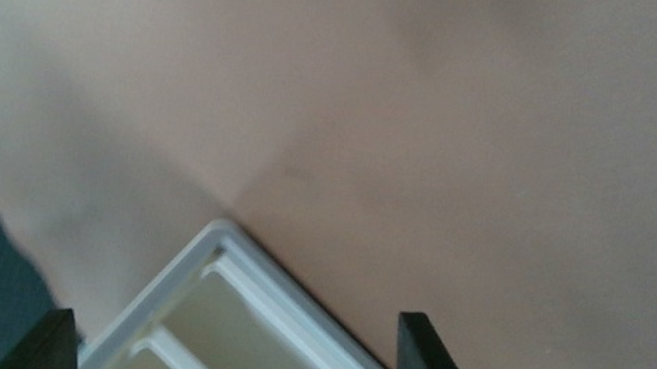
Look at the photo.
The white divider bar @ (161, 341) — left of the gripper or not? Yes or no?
yes
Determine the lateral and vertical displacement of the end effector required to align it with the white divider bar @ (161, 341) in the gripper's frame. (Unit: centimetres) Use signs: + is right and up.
[-5.3, -6.9]
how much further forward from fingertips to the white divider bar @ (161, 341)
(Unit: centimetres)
14.3
